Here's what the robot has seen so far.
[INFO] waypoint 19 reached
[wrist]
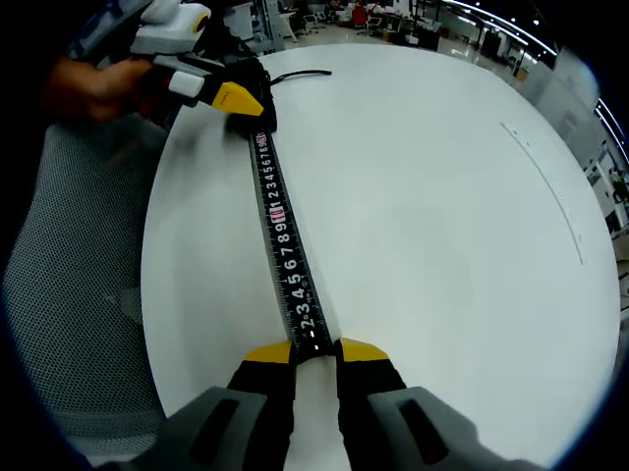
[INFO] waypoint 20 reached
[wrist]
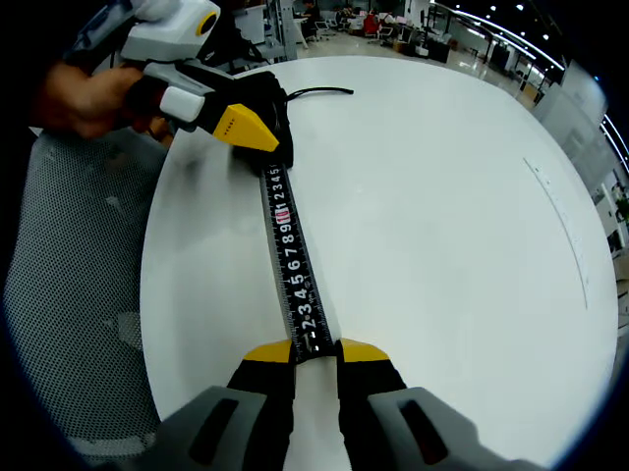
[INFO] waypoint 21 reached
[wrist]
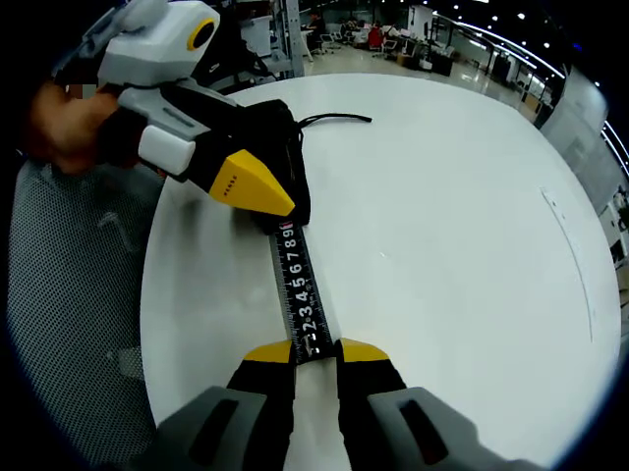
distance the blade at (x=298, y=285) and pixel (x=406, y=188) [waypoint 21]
0.141 m
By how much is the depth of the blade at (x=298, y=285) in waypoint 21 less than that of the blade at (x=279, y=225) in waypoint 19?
0.020 m
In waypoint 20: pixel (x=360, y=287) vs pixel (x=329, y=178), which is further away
Pixel (x=329, y=178)
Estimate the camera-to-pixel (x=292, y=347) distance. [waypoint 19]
0.100 m
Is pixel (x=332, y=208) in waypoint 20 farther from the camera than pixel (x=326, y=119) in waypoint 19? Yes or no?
No
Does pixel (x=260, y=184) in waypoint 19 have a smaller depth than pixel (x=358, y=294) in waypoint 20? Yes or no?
No
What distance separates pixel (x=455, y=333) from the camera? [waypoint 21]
0.121 m
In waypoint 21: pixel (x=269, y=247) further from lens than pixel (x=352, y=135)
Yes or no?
No
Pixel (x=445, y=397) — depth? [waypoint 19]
0.102 m
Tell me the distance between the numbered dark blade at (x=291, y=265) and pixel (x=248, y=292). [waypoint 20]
0.042 m
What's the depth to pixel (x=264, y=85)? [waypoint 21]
0.365 m
